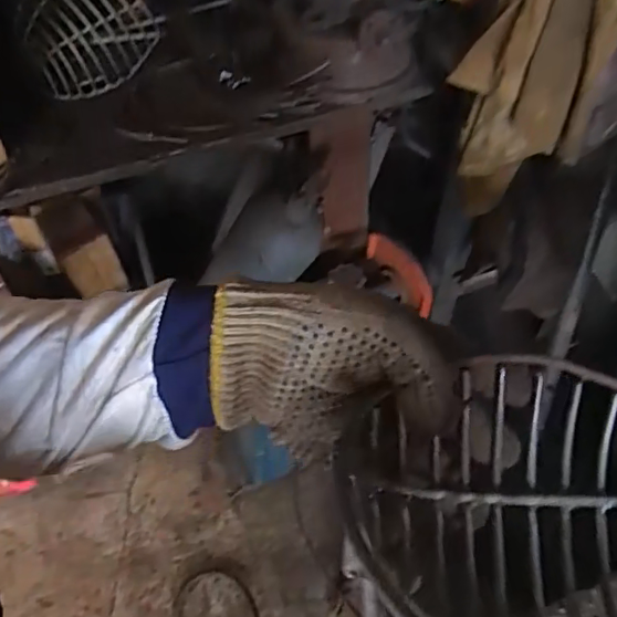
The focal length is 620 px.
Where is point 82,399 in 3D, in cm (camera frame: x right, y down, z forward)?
(-11.1, 4.4, 30.1)

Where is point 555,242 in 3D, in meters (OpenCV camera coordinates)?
(0.412, -0.111, 1.048)

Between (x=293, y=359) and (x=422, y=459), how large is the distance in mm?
98

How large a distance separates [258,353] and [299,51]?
69.6cm

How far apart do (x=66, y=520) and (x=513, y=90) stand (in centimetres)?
117.1

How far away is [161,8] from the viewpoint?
113.3cm

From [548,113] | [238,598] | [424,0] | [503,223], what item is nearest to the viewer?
[548,113]

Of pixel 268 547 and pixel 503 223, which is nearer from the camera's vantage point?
pixel 503 223

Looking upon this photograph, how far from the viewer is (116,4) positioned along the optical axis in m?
0.902

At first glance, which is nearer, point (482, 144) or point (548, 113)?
point (548, 113)

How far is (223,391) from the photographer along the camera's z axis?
298mm

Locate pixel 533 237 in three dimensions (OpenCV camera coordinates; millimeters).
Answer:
(372, -119, 1039)

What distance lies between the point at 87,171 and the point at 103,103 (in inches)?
7.38

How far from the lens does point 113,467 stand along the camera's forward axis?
1.366 metres

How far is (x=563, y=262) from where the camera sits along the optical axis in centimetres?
107.5

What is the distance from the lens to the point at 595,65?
0.649 meters

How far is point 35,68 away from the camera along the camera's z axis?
3.110 ft

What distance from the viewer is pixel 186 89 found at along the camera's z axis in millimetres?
938

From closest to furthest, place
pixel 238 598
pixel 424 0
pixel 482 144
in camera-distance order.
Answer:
1. pixel 482 144
2. pixel 424 0
3. pixel 238 598

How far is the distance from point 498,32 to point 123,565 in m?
1.175

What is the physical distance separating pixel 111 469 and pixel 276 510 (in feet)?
1.239

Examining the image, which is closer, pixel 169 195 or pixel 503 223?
pixel 503 223

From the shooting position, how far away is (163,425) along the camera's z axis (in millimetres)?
314
